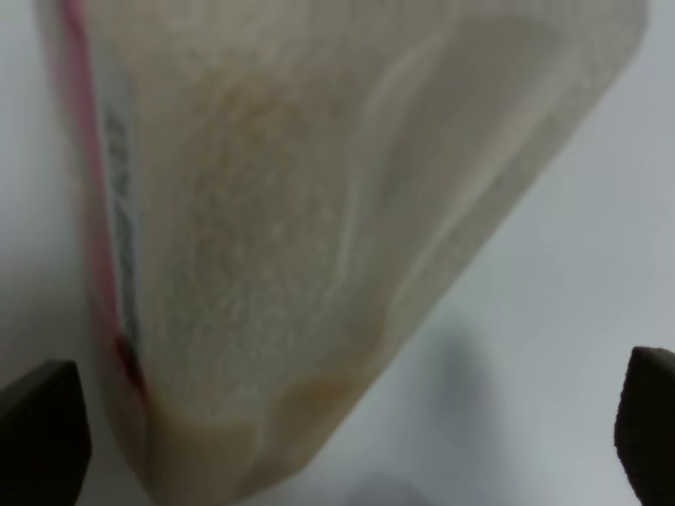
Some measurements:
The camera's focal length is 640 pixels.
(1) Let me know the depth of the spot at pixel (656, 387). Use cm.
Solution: approx. 11.0 cm
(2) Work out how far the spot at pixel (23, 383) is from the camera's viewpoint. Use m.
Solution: approx. 0.102 m
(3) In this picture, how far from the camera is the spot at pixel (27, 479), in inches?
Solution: approx. 3.8 in
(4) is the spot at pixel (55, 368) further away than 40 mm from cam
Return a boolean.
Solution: true
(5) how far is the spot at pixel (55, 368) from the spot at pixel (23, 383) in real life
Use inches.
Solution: approx. 0.4 in
